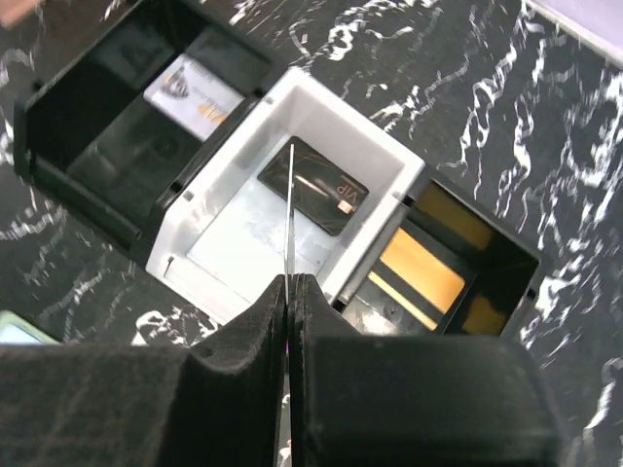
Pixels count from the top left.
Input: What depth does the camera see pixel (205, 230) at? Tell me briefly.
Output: Around 0.321 m.
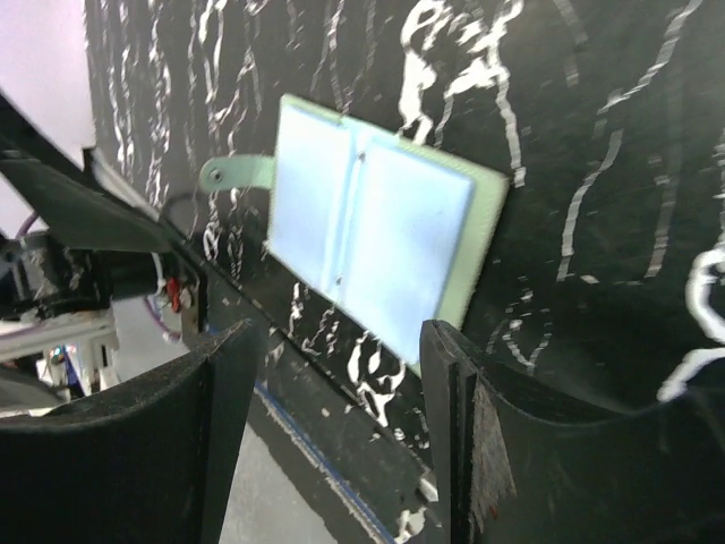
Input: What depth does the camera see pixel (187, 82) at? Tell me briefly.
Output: Around 0.369 m.
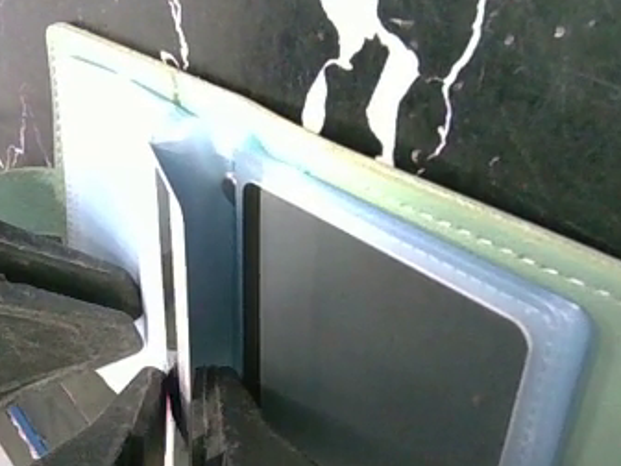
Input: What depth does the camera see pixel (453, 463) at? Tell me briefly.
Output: Around 0.106 m.
